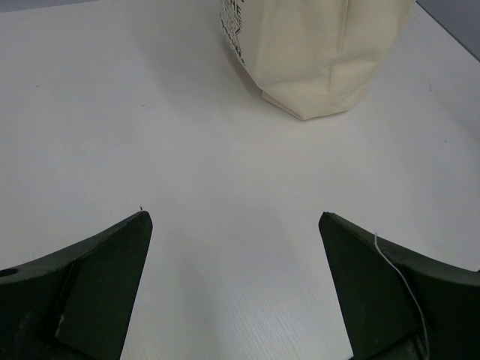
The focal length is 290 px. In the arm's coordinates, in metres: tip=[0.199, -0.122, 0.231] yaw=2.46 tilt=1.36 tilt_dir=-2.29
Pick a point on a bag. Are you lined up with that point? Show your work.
Bag: pixel (323, 52)
Where the gripper would land if it went straight down: (213, 287)
Gap right in the picture: about 0.118 m
Gap up in the picture: about 0.263 m
Picture right, in the arm's axes = (cos(yaw), sin(yaw)) = (cos(2.46), sin(2.46)) = (-0.777, 0.630)
Picture up, in the arm's axes = (-sin(yaw), cos(yaw)) = (-0.630, -0.777)
Move = gap right * picture right + gap up * picture up = 0.118 * (-0.777, 0.630) + 0.263 * (-0.630, -0.777) = (-0.257, -0.130) m
Target = tip + move = (0.199, -0.122) + (-0.257, -0.130) = (-0.058, -0.252) m
Length of the move = sqrt((-0.257)^2 + (-0.130)^2) = 0.288 m
Lined up (within 0.02 m)? 0.288 >= 0.02, so no
